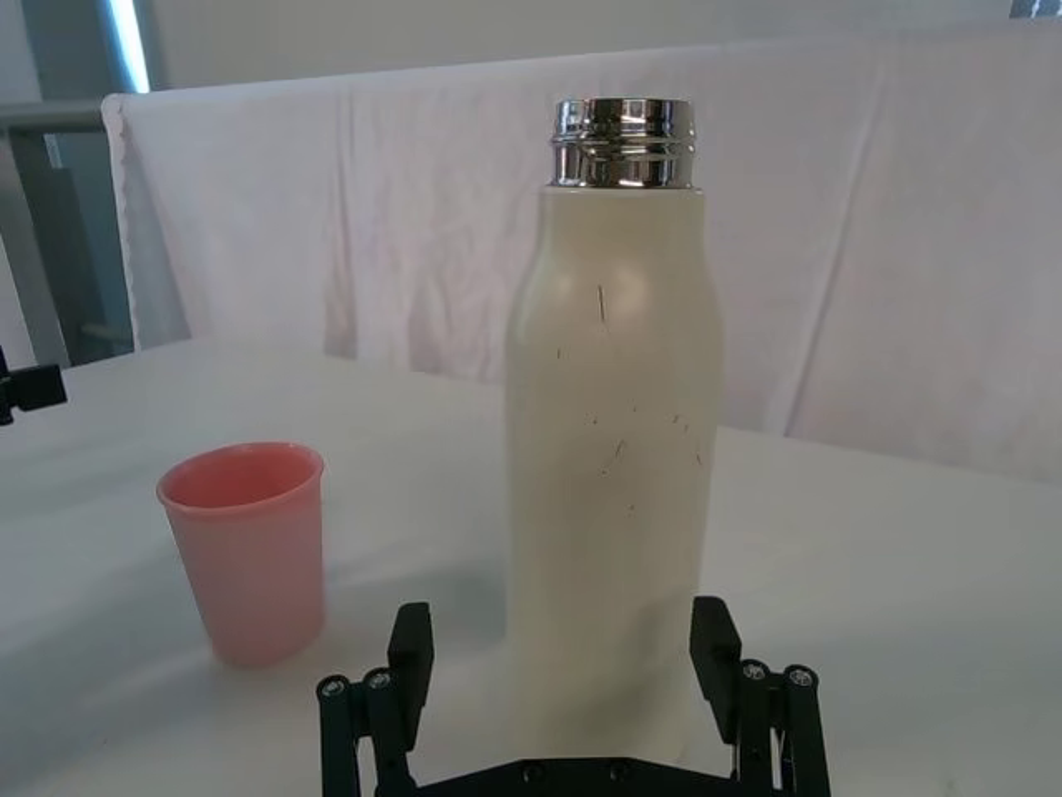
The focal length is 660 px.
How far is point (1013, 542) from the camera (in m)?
0.388
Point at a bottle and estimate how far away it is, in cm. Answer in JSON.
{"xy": [614, 347], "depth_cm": 17.1}
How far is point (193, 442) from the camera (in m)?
0.530
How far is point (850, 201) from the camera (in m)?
0.509
